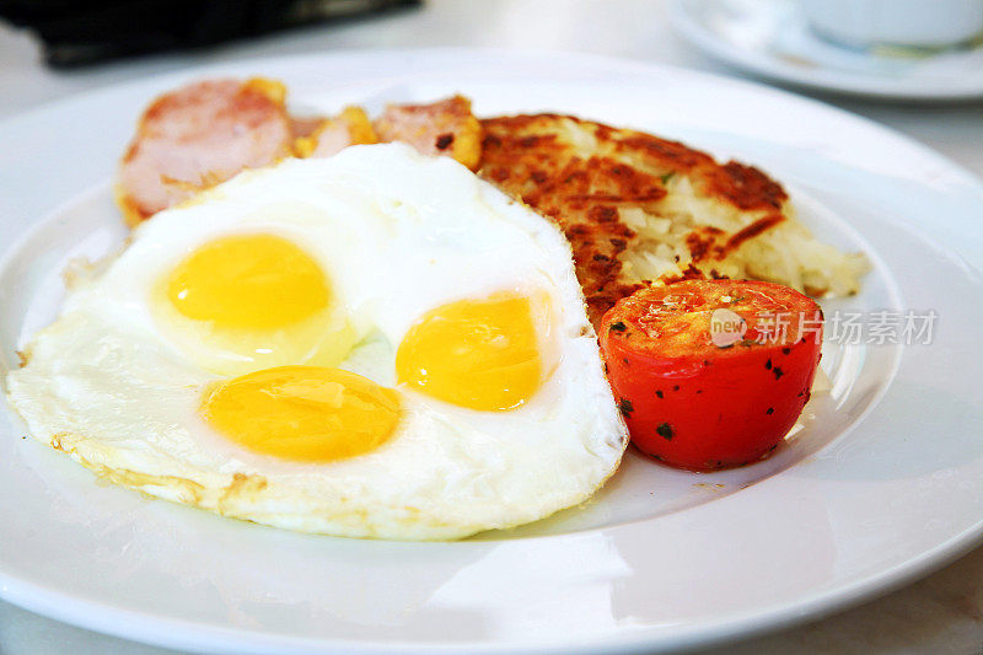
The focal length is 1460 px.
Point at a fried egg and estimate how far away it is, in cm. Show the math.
Location: (337, 355)
Edge pixels: (27, 345), (597, 360)
Size in the image = sqrt((597 - 27)**2 + (360 - 345)**2) = 570 px
True size ~ 13.9 cm
Depth = focal length * true size / size in the image = 1460 * 13.9 / 570 = 35.6 cm
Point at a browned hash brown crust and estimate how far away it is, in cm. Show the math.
Location: (614, 186)
Edge pixels: (482, 161), (777, 223)
Size in the image = sqrt((777 - 482)**2 + (223 - 161)**2) = 301 px
True size ~ 8.3 cm
Depth = focal length * true size / size in the image = 1460 * 8.3 / 301 = 40.3 cm
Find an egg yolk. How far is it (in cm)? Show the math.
Location: (304, 413)
Edge pixels: (200, 408), (397, 415)
Size in the image = sqrt((397 - 200)**2 + (415 - 408)**2) = 197 px
True size ~ 4.5 cm
Depth = focal length * true size / size in the image = 1460 * 4.5 / 197 = 33.4 cm
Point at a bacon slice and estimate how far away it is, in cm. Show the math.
Location: (200, 141)
Edge pixels: (117, 189), (285, 92)
Size in the image = sqrt((285 - 117)**2 + (189 - 92)**2) = 194 px
True size ~ 6.1 cm
Depth = focal length * true size / size in the image = 1460 * 6.1 / 194 = 45.9 cm
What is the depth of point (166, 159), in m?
0.456
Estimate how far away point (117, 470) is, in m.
0.324
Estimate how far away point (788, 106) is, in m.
0.490
